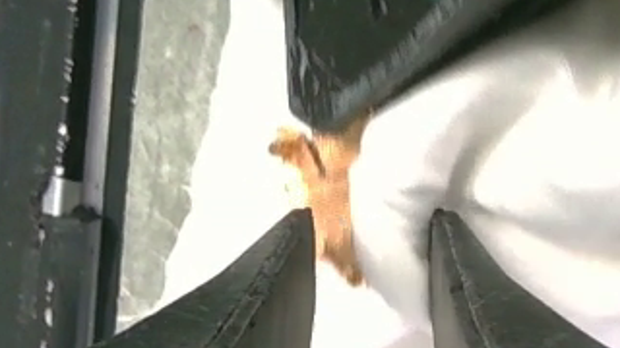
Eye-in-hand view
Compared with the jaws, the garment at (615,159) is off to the right.
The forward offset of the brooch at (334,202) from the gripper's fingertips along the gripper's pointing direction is 1 centimetre.
